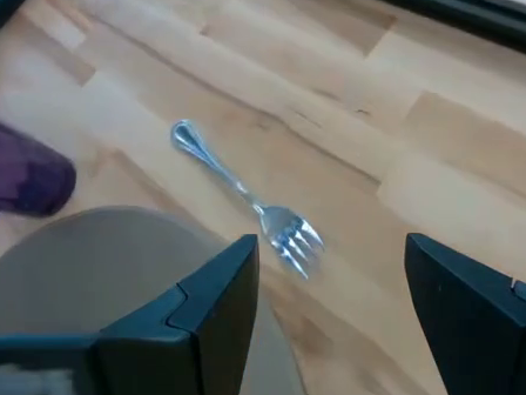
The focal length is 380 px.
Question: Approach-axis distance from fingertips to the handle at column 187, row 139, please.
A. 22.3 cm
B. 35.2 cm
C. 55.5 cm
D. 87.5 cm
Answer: A.

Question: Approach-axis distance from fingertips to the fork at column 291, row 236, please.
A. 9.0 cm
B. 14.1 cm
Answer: B.

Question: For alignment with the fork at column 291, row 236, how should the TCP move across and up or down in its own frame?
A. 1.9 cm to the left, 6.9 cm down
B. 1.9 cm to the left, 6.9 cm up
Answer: A.

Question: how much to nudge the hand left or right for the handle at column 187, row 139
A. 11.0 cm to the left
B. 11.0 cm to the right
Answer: A.

